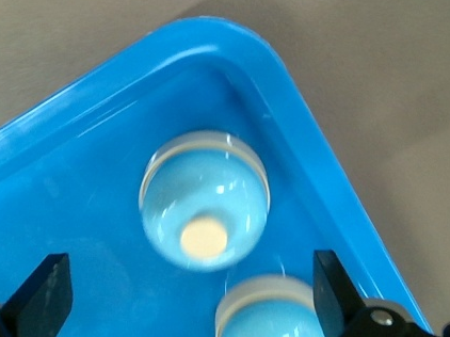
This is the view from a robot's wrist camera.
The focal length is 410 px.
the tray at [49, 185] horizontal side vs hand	left
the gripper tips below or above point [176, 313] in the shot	above
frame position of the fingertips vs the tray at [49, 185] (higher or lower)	lower
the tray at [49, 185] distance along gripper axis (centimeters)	5.4
